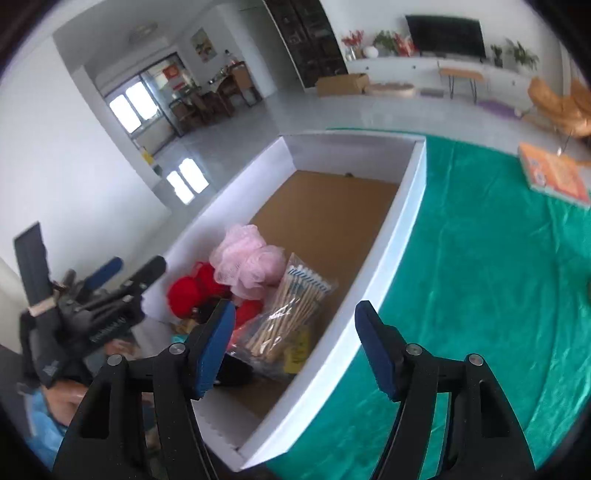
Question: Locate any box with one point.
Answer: x=390, y=236

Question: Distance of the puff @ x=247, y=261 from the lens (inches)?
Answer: About 10.4 in.

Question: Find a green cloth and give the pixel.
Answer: x=480, y=280

